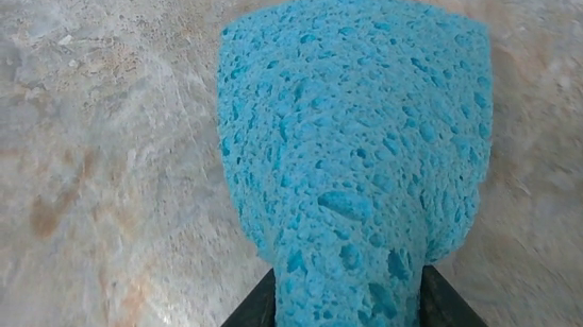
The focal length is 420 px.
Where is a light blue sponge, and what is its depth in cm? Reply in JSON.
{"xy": [355, 186], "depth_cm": 7.8}
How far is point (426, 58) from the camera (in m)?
0.102
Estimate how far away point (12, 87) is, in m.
0.141
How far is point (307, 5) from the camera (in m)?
0.107
